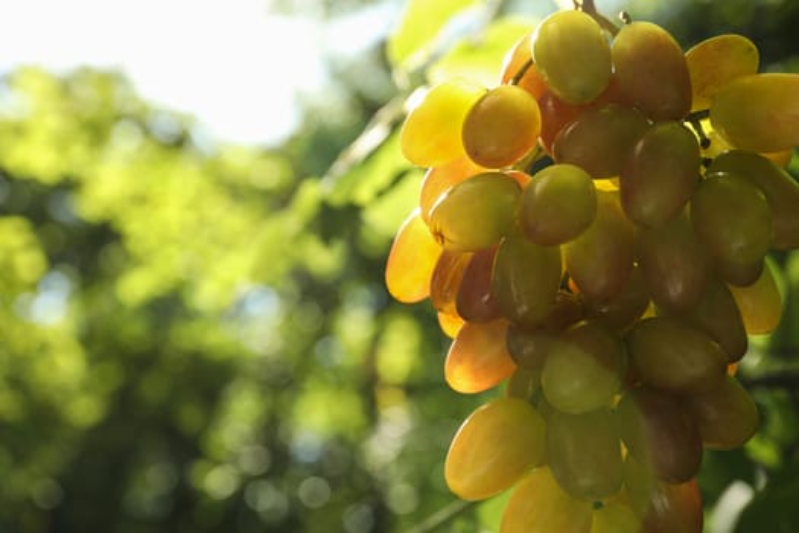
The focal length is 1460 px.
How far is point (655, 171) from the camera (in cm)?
35.0
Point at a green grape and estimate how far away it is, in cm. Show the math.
Location: (601, 252)
Endpoints: (591, 299), (615, 192)
Apparent size = sqrt((615 - 591)^2 + (299 - 192)^2) = 110 px
True size: about 2.6 cm
Depth = focal length * true size / apparent size = 1460 * 2.6 / 110 = 34.5 cm
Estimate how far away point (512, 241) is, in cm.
36.3
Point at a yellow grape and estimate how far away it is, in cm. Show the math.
Location: (495, 448)
Endpoints: (452, 491), (534, 410)
Apparent size = sqrt((534 - 452)^2 + (491 - 410)^2) = 115 px
True size: about 2.9 cm
Depth = focal length * true size / apparent size = 1460 * 2.9 / 115 = 36.8 cm
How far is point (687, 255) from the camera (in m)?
0.350
